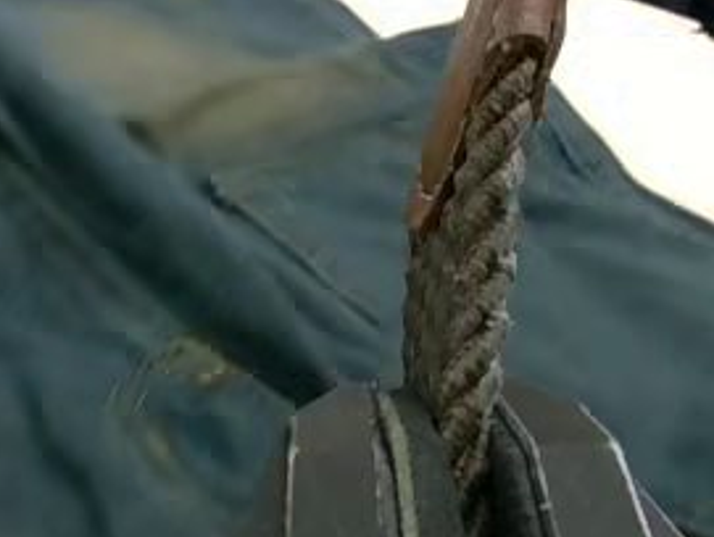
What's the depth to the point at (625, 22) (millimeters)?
696 millimeters
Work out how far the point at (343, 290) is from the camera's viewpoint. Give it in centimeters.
27.1 centimeters
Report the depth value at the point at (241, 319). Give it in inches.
9.9 inches
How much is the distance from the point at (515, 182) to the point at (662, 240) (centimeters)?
28.8 centimeters
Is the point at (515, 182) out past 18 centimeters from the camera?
no
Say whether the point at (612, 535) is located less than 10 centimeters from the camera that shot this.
yes
